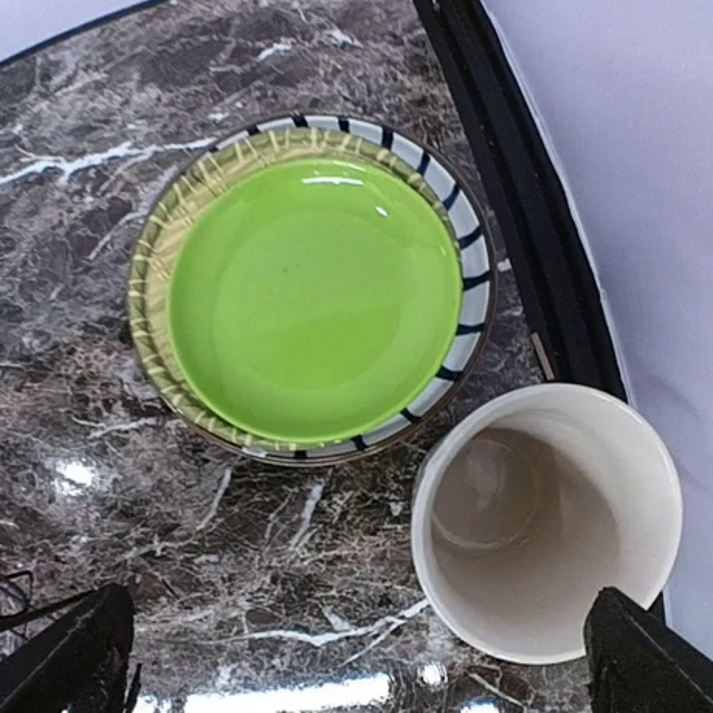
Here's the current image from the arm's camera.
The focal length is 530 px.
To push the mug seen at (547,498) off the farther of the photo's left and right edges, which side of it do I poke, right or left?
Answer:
Right.
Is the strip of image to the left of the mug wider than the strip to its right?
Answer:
Yes.
